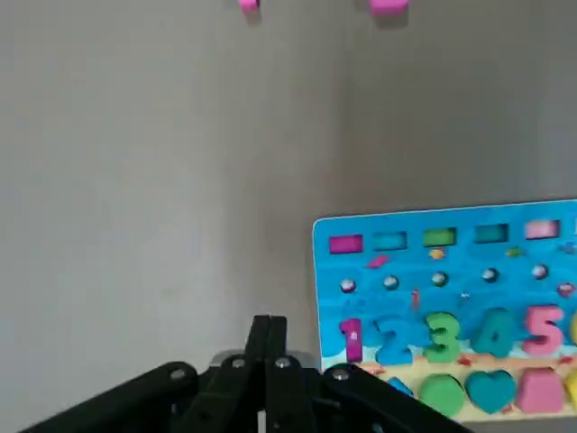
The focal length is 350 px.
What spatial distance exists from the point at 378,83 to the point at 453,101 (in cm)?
5.6

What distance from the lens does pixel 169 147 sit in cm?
25.9

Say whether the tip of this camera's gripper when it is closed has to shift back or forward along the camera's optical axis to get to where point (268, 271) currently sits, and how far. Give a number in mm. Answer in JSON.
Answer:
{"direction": "forward", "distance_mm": 116}

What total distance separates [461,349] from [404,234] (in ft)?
0.343

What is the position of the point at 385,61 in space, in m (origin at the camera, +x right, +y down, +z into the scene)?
(0.068, -0.113, 0.247)

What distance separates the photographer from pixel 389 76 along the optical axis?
248 mm

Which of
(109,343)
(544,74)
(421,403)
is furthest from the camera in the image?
(109,343)

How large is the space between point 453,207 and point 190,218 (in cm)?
19.9

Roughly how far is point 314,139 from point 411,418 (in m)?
0.204

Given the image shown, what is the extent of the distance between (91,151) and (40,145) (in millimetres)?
39

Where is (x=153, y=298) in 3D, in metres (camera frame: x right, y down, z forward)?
(-0.108, 0.061, 0.277)

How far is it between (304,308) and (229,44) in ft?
0.669

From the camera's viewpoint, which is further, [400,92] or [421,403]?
[400,92]

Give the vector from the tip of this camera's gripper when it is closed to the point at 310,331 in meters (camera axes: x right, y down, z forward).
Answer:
(0.025, 0.037, 0.123)

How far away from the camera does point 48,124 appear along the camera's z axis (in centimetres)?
25.6

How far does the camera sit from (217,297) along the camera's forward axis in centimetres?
27.6

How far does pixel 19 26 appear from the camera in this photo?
0.246 meters

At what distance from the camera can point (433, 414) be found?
0.085m

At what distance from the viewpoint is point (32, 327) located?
28.1 cm

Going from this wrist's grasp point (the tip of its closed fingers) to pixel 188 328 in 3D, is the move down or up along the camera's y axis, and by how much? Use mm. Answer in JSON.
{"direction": "down", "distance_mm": 36}

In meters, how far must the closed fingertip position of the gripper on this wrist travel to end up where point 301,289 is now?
0.119

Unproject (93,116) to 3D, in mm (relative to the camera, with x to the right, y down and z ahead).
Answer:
(-145, -77, 256)

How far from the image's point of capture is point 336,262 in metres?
0.267

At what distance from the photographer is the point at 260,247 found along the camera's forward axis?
269 millimetres

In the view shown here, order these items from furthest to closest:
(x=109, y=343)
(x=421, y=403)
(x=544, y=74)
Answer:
(x=109, y=343)
(x=544, y=74)
(x=421, y=403)
